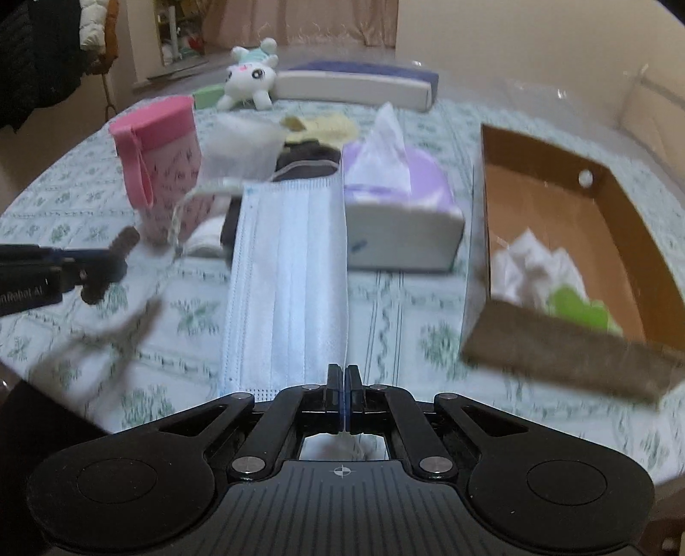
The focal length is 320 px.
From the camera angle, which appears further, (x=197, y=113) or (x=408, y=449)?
(x=197, y=113)

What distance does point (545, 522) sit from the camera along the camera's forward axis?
0.04m

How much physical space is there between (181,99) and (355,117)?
0.36 metres

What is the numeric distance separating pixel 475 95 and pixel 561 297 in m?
0.82

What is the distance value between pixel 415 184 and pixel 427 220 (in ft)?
0.10

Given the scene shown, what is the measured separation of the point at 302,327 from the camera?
0.17 meters

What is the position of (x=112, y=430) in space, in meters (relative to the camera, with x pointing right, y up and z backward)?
(-0.165, -0.097, -0.172)

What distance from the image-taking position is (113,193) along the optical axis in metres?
0.37

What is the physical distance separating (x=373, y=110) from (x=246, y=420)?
0.62 metres

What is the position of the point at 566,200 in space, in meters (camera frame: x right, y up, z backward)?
(0.318, 0.135, -0.356)

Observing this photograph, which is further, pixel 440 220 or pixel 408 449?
pixel 440 220

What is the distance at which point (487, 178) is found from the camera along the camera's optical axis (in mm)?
373

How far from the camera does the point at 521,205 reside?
33.9cm

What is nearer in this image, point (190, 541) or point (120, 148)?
point (190, 541)

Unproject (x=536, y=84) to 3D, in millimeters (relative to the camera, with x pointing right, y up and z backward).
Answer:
(886, 961, -1011)

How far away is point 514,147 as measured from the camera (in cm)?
36.8

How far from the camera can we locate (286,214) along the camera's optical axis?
0.717 ft

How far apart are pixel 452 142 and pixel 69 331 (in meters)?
0.57

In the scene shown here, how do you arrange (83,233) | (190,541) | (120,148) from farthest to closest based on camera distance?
1. (83,233)
2. (120,148)
3. (190,541)

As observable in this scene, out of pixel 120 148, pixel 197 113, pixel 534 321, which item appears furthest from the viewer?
pixel 197 113

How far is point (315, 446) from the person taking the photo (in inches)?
6.95

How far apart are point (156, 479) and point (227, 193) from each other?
10.75 inches

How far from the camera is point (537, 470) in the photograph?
0.159ft
